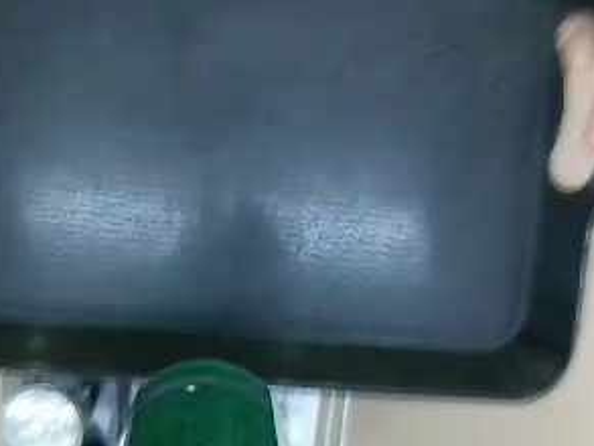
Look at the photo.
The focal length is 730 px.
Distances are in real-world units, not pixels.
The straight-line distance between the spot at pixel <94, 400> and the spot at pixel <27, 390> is 4.4 centimetres.
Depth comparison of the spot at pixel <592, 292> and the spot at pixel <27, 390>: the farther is the spot at pixel <592, 292>.
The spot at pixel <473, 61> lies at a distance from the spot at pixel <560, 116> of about 5.2 centimetres.
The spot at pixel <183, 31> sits 32.5 centimetres from the camera.
